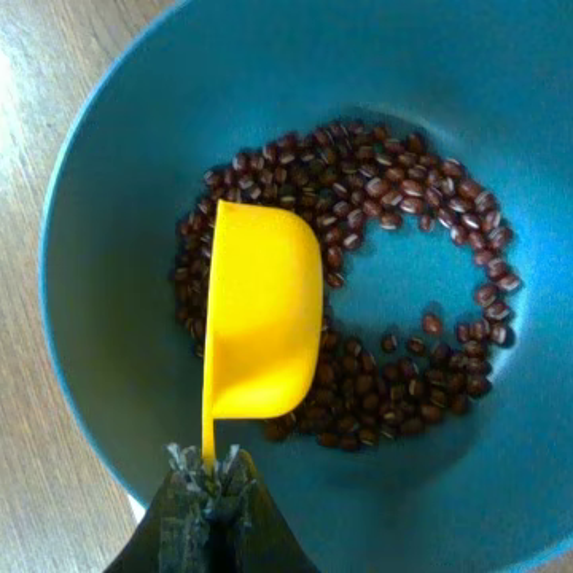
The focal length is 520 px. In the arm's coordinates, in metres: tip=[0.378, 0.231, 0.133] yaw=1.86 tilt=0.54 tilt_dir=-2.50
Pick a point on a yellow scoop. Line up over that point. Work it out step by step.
Yellow scoop: at (263, 325)
Where the gripper would land: (286, 387)
Offset right in the picture ≈ 0.003 m
Offset up in the picture ≈ 0.027 m
Picture right, in the arm's axes = (cos(yaw), sin(yaw)) = (cos(1.86), sin(1.86)) = (-0.285, 0.958)
Picture up, in the arm's axes = (-sin(yaw), cos(yaw)) = (-0.958, -0.285)
Move = offset right · picture right + offset up · picture up = 0.003 · (-0.285, 0.958) + 0.027 · (-0.958, -0.285) = (-0.027, -0.005) m
Target = tip + move = (0.378, 0.231) + (-0.027, -0.005) = (0.351, 0.226) m
Length of the move = √((-0.027)² + (-0.005)²) = 0.027 m
Lined up before the move (within 0.02 m)? 0.027 ≥ 0.02, so no
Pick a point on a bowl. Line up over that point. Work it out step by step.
Bowl: at (541, 94)
Where the gripper would land: (286, 387)
Offset right in the picture ≈ 0.083 m
Offset up in the picture ≈ 0.096 m
Picture right, in the arm's axes = (cos(yaw), sin(yaw)) = (cos(1.86), sin(1.86)) = (-0.285, 0.958)
Picture up, in the arm's axes = (-sin(yaw), cos(yaw)) = (-0.958, -0.285)
Move = offset right · picture right + offset up · picture up = 0.083 · (-0.285, 0.958) + 0.096 · (-0.958, -0.285) = (-0.116, 0.052) m
Target = tip + move = (0.378, 0.231) + (-0.116, 0.052) = (0.262, 0.283) m
Length of the move = √((-0.116)² + 0.052²) = 0.127 m
Lined up before the move (within 0.02 m)? 0.127 ≥ 0.02, so no
